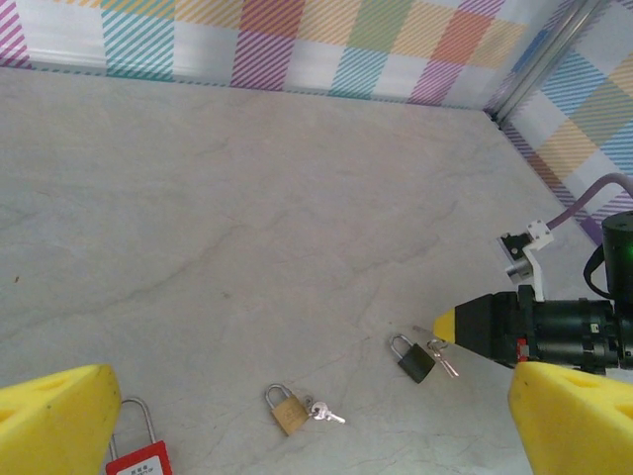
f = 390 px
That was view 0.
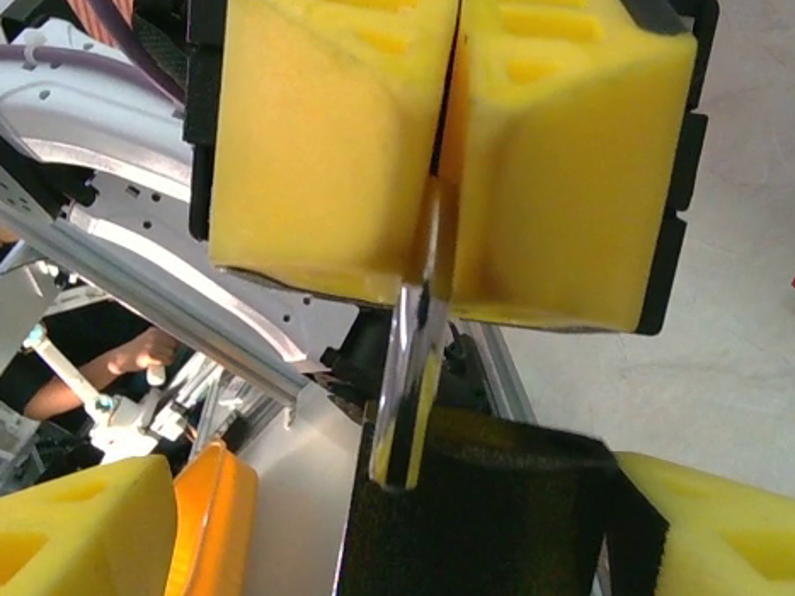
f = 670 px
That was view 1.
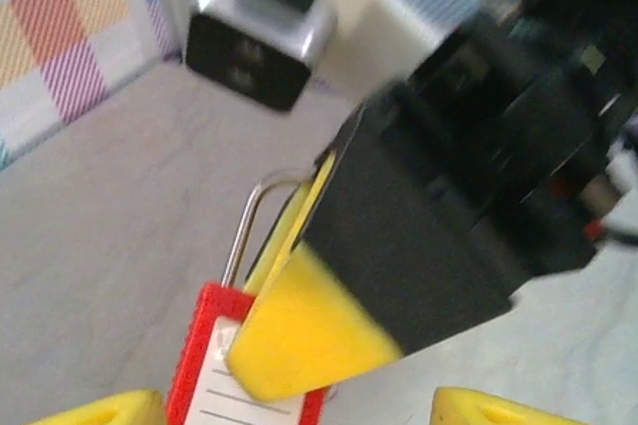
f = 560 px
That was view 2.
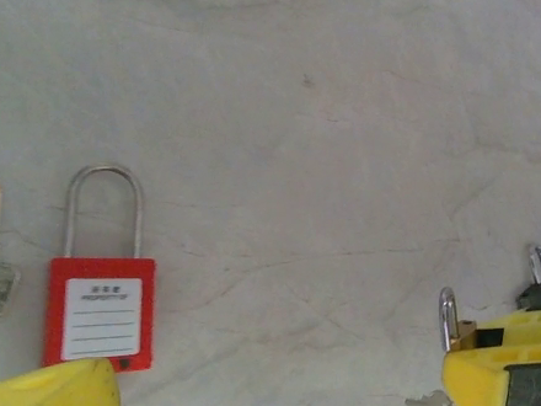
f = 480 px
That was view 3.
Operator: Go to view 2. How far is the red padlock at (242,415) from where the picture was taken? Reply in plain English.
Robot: Close to 13.7 centimeters.
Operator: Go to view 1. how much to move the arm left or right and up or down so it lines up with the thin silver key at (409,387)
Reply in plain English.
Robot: The move is 0.2 centimeters right and 3.1 centimeters up.
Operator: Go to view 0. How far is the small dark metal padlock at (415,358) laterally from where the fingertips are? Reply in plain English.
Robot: Looks like 10.6 centimeters right.
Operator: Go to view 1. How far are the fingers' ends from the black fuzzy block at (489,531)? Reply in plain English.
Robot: It measures 1.9 centimeters.
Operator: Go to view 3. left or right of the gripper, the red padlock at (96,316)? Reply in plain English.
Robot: Pretty sure it's left.
